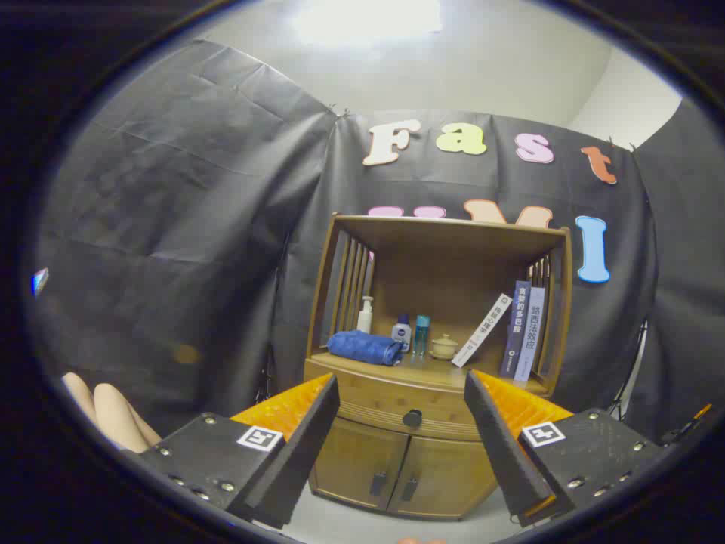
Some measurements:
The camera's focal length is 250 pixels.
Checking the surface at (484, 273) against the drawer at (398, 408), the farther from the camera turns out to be the surface at (484, 273).
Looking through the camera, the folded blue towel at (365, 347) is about 57.0 centimeters away.
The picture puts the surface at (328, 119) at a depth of 127.5 centimeters.
